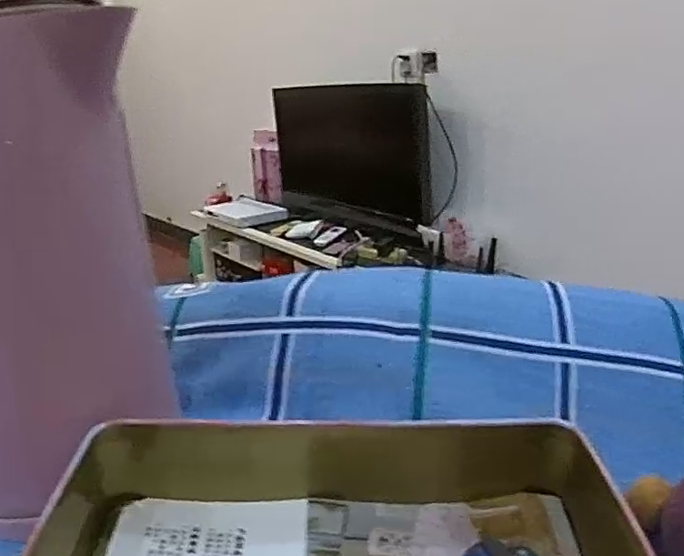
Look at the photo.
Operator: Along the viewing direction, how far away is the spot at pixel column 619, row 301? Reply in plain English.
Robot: It's roughly 311 mm from the lens.
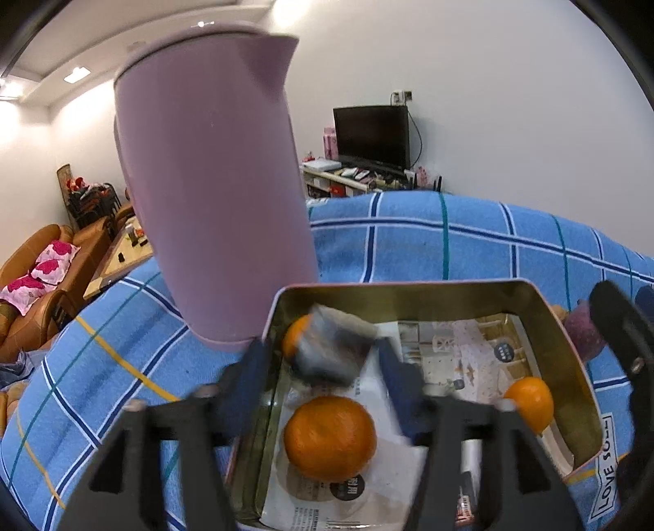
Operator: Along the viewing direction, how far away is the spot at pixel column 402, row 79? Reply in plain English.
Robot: It's roughly 1230 mm from the lens.
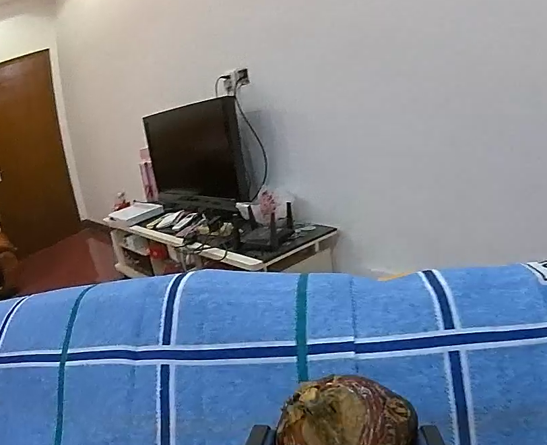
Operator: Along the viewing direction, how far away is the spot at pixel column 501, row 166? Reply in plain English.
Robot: It's roughly 1017 mm from the lens.
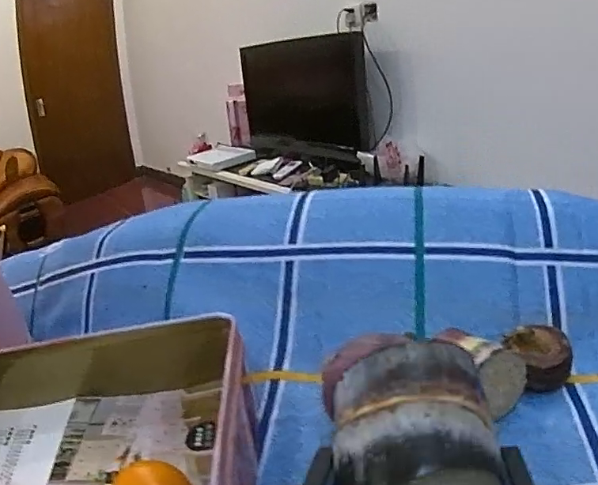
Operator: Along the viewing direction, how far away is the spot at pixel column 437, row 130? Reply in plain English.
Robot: It's roughly 1593 mm from the lens.
